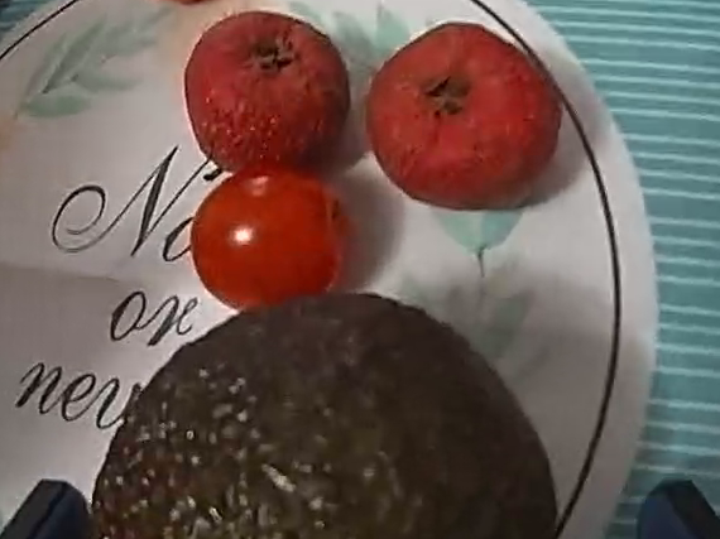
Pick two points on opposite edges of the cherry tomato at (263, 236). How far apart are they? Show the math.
Actual size ≈ 2.8 cm
Edge pixels: (190, 248), (345, 224)
Apparent size = √((345 − 190)² + (248 − 224)²) = 157 px
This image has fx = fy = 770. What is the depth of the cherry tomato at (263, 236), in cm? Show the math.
Distance = focal length × actual size / apparent size = 770 × 2.8 / 157 = 13.7 cm
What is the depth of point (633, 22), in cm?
14.8
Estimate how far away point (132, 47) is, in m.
0.185
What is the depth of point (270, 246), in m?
0.130
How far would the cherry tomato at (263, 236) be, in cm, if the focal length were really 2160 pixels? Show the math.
Distance = focal length × actual size / apparent size = 2160 × 2.8 / 157 = 38.5 cm
